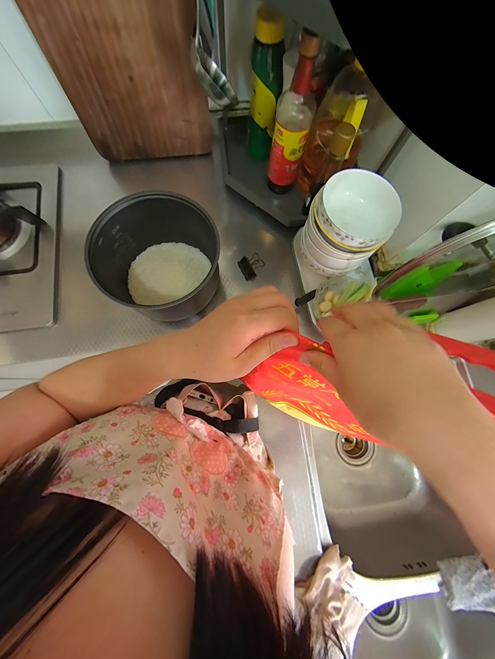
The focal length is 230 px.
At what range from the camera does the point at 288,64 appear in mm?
434

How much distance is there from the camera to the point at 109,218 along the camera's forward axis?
44.5cm

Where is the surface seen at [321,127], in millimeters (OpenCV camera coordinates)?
(152, -413, 479)

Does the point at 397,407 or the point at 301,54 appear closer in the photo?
the point at 397,407

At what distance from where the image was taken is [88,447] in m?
0.207

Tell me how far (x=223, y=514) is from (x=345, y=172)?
524mm

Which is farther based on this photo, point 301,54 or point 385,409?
point 301,54

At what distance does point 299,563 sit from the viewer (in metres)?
0.458

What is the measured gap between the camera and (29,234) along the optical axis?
0.571 meters

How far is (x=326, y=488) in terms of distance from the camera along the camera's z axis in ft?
2.138

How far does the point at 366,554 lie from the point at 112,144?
1.147 m

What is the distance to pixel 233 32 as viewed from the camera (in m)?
0.496

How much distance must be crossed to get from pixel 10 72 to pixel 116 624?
1242 millimetres

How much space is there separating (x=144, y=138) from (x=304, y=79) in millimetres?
418

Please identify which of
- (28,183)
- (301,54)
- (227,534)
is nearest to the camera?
(227,534)

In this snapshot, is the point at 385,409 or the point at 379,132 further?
the point at 379,132

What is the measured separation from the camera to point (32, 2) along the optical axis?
0.405m

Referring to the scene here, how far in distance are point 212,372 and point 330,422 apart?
233 mm

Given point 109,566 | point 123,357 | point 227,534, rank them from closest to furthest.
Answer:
point 109,566 → point 227,534 → point 123,357

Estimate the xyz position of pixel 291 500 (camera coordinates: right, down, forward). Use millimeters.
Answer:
(87, 341, 468)

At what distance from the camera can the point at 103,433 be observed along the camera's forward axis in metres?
0.225

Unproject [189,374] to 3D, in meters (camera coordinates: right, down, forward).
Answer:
(-0.053, 0.041, 0.216)

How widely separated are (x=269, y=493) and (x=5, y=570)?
20.5 cm
